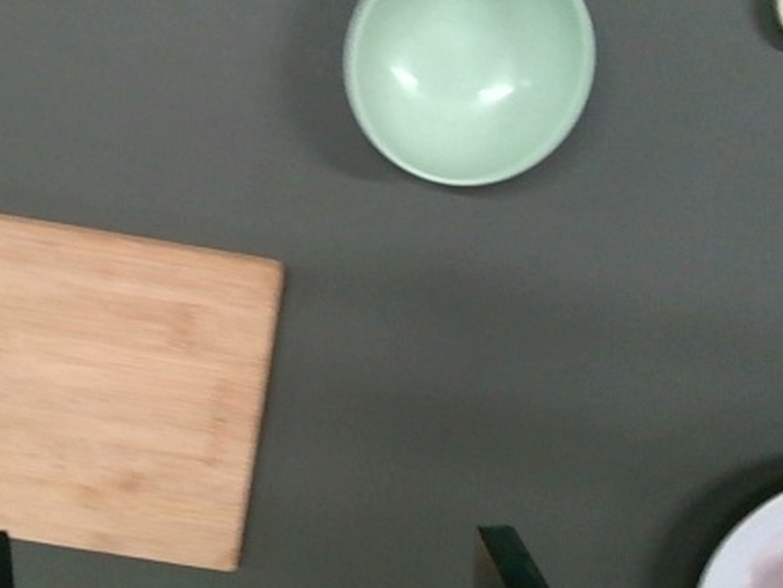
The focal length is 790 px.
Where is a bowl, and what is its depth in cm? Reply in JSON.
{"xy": [467, 47], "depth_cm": 47.9}
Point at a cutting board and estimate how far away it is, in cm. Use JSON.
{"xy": [41, 382], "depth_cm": 54.6}
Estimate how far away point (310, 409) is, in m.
0.561
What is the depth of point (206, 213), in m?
0.523
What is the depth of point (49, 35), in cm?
49.4
